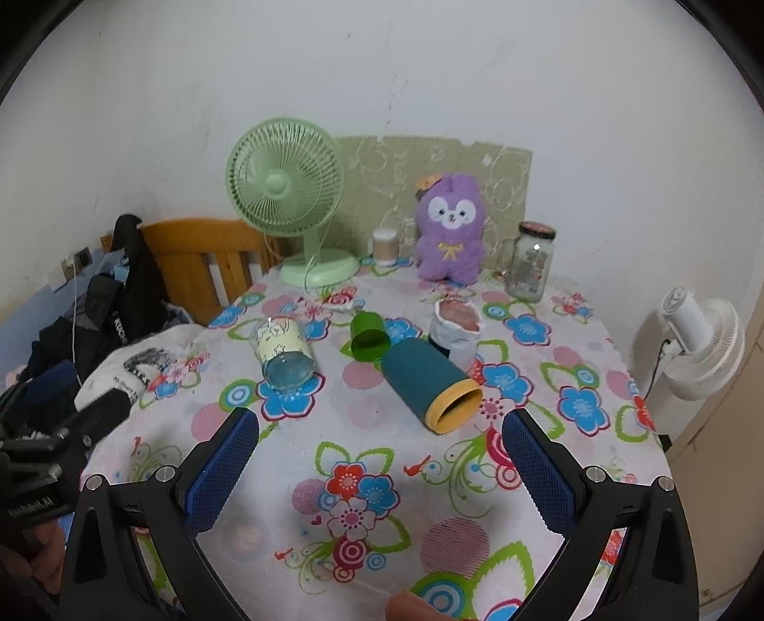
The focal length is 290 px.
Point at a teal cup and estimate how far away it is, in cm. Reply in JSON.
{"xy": [430, 385], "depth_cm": 27.8}
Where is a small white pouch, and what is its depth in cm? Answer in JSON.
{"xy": [456, 328], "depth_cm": 32.8}
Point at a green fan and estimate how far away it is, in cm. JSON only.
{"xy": [295, 201], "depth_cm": 44.0}
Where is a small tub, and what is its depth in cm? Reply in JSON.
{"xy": [386, 246], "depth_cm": 62.4}
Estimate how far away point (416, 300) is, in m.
0.520
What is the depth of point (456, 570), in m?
0.170
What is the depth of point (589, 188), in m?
0.475
